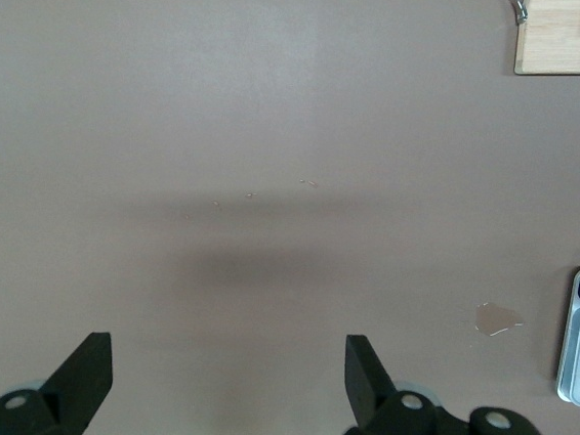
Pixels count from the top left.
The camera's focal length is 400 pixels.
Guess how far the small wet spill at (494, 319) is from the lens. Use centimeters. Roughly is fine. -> 56
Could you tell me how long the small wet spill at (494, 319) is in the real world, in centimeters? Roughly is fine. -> 7
